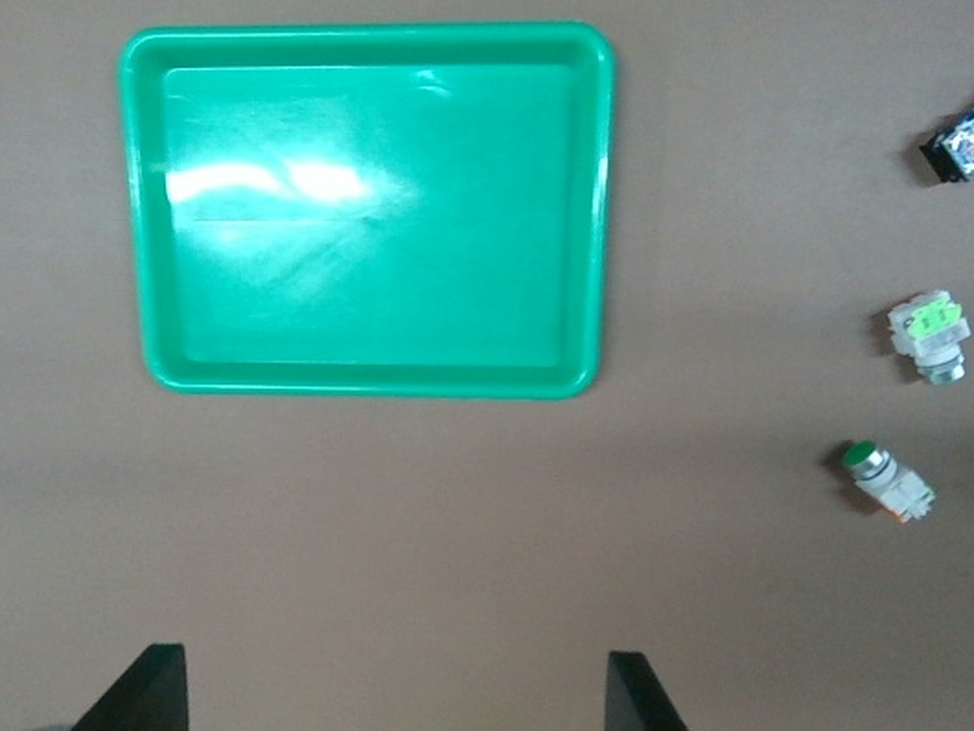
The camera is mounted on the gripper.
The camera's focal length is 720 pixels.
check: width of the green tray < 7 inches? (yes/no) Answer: No
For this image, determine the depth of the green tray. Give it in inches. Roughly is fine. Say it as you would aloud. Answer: Twenty-one inches
